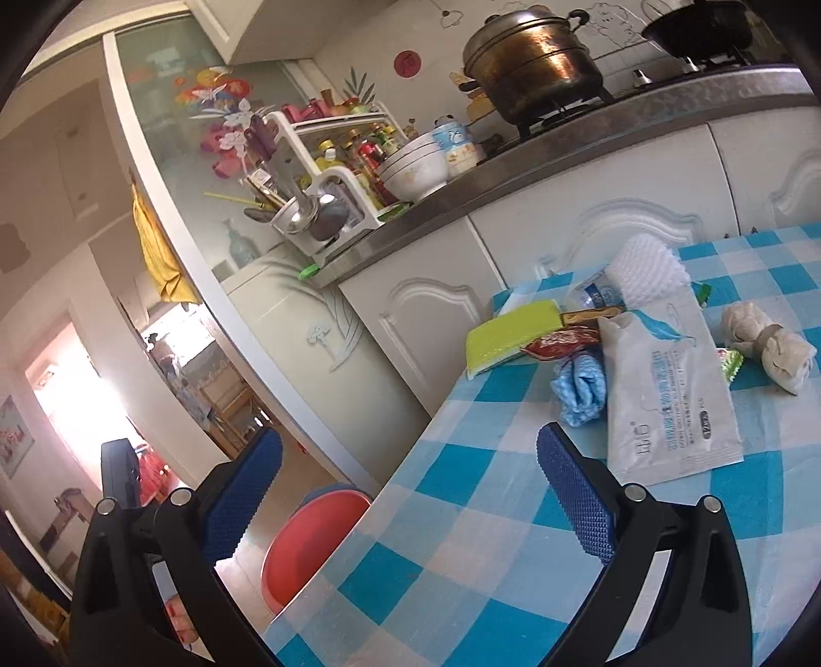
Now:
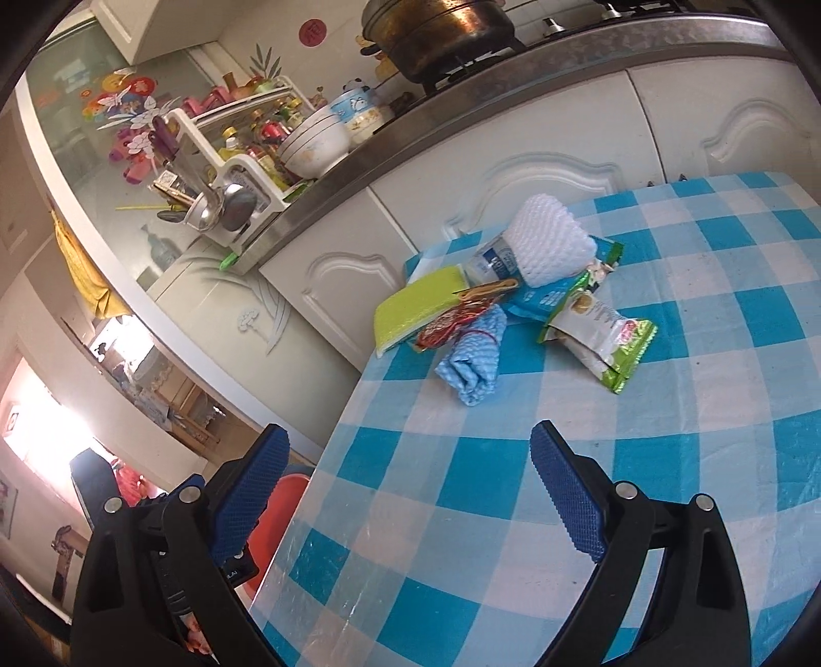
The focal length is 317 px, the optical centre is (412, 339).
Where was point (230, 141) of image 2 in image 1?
[329, 152]
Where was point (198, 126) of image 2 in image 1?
[297, 132]
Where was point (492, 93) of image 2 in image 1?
[595, 136]
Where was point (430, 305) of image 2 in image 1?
[529, 332]
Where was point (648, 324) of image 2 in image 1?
[736, 354]
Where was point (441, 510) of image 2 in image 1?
[538, 528]
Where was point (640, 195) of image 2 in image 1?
[719, 245]
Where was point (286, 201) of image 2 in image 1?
[380, 220]
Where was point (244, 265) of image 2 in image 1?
[324, 278]
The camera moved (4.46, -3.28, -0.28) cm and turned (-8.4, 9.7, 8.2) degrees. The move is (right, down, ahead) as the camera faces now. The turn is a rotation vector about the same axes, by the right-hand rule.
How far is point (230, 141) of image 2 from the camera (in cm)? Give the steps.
In image 1: (329, 152)
Lens distortion: too large to triangulate
Depth by eye ≈ 43.7 cm
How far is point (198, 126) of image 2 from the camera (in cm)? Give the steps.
In image 1: (297, 132)
Lens distortion: too large to triangulate
Depth by eye ≈ 43.3 cm
